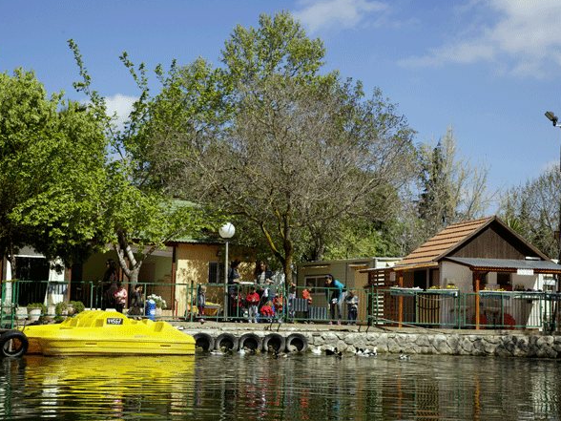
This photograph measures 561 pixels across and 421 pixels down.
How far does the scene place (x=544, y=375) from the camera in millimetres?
20953

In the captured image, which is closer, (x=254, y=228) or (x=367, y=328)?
(x=367, y=328)

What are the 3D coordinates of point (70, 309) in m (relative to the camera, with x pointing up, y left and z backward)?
(-3.23, 6.85, -28.92)

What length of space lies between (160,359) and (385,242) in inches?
1318

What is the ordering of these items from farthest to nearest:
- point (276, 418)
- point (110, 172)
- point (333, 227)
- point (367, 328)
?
point (333, 227)
point (110, 172)
point (367, 328)
point (276, 418)

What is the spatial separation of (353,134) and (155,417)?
118ft

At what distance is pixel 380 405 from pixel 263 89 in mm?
26821

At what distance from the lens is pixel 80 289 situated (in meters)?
32.1

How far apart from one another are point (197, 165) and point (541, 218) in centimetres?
3448

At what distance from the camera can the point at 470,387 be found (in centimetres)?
1726

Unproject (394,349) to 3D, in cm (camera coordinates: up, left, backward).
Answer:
(-434, -355, -2771)

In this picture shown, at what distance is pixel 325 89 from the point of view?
48.1m

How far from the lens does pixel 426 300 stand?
29.7 m

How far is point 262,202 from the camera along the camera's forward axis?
117ft

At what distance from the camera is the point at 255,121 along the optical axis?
35.8 metres

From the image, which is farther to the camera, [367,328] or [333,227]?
[333,227]

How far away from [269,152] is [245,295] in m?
7.74

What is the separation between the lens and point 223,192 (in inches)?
1407

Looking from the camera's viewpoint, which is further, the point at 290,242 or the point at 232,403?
the point at 290,242

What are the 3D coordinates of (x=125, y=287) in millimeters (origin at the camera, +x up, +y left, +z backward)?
(-2639, 5294, -30341)

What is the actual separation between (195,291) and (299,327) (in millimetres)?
8158

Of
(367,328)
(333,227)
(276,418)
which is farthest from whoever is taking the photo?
(333,227)

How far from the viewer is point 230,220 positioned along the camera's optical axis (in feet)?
125
